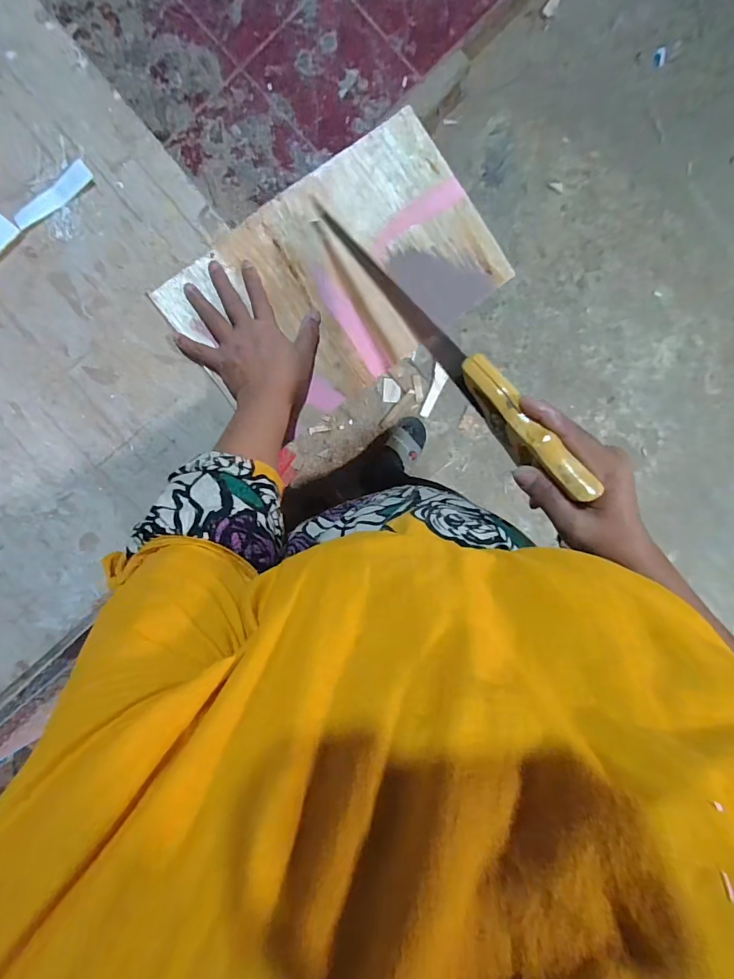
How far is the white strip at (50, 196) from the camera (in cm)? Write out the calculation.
Endpoints: (16, 225), (88, 168)
True size ≈ 9.8 cm
Size in pixels = √((88 - 16)² + (225 - 168)²) = 92 px
Focal length ≈ 440 px
Distance = focal length × true size / size in pixels = 440 × 9.8 / 92 = 46.9 cm
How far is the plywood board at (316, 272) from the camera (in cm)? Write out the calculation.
Endpoints: (173, 328), (433, 141)
True size ≈ 36.5 cm
Size in pixels = √((433 - 173)² + (328 - 141)²) = 320 px
Distance = focal length × true size / size in pixels = 440 × 36.5 / 320 = 50.2 cm
